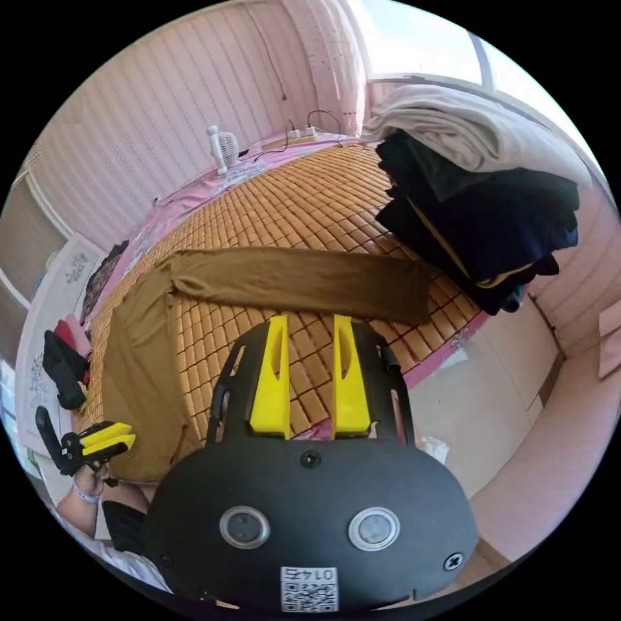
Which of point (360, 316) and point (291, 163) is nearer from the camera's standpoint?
point (360, 316)

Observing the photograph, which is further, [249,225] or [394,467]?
[249,225]

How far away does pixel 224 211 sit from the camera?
49.7 cm

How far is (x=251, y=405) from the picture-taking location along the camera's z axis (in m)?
0.06

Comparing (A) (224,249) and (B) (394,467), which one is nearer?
(B) (394,467)

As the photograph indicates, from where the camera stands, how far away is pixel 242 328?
267 millimetres

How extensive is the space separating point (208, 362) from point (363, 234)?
1.115ft

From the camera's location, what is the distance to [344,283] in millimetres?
259

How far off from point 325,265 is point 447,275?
0.19 meters

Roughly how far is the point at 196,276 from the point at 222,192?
51.2 centimetres

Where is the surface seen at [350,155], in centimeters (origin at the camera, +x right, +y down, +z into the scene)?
(14.6, -58.8, 50.0)

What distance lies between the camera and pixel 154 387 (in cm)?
25.5

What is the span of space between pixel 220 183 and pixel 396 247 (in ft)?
3.00

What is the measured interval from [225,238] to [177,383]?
351mm

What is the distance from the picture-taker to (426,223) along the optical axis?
0.19m

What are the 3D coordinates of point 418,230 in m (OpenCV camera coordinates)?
(0.164, -0.130, 0.229)

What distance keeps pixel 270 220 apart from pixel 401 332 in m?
0.37

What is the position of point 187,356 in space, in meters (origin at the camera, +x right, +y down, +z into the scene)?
(-0.215, 0.069, 0.270)

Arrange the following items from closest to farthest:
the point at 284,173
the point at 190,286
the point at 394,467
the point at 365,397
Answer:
the point at 394,467 < the point at 365,397 < the point at 190,286 < the point at 284,173

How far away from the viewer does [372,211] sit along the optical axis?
323 mm

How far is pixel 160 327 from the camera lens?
0.32 m

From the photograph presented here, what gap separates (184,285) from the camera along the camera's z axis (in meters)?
0.35

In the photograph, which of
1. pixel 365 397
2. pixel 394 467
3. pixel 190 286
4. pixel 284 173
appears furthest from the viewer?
pixel 284 173
